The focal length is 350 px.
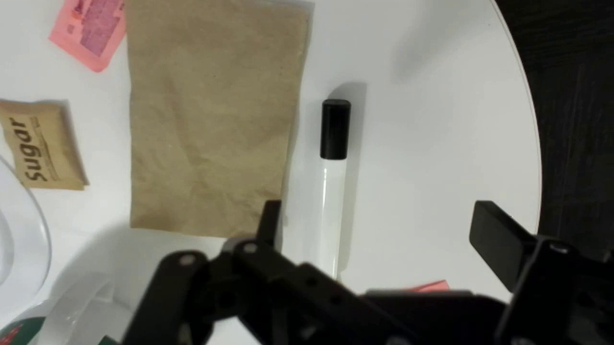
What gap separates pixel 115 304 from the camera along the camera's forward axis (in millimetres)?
275

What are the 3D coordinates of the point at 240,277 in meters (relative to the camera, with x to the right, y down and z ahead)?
(-0.022, 0.033, 0.111)

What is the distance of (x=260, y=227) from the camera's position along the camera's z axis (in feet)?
0.43

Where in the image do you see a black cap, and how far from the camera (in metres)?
(335, 129), 0.213 metres

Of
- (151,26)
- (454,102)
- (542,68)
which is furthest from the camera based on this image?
(542,68)

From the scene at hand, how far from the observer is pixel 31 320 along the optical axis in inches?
9.27

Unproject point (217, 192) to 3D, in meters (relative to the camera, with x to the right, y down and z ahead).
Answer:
(-0.064, 0.013, 0.243)

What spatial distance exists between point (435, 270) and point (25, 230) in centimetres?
30.9

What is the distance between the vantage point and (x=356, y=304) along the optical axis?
8.2 centimetres

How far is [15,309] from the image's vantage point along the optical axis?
29.0 centimetres

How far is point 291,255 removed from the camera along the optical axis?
0.27 metres

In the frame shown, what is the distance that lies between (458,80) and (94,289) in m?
0.27

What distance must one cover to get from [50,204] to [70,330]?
0.10 meters

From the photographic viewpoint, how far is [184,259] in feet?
0.35

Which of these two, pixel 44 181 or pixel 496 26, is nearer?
pixel 496 26

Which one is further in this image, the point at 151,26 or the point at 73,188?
the point at 73,188

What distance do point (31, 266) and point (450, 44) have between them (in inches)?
13.34

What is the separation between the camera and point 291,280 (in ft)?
0.30
